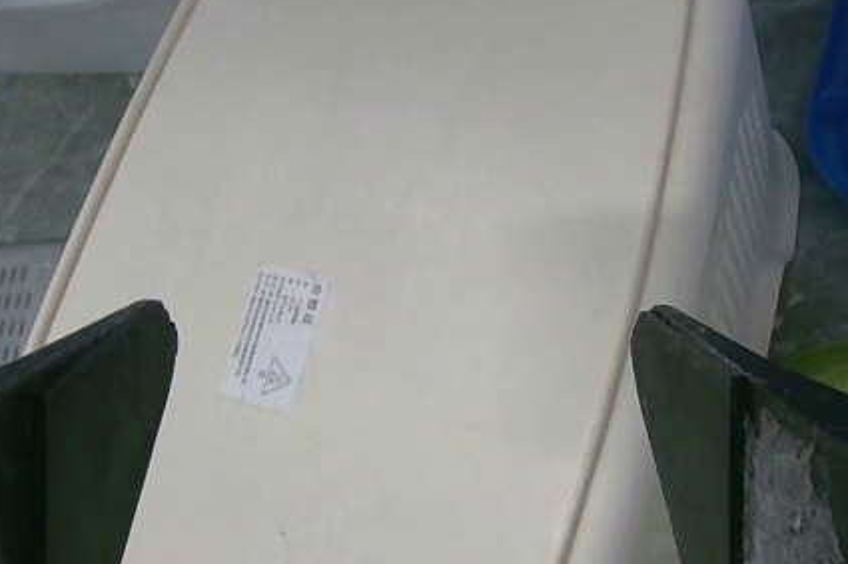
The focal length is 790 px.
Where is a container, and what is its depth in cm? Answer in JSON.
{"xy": [437, 134], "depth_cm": 26.2}
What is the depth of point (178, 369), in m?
0.28
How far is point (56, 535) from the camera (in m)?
0.10
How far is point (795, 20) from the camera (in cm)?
42.3
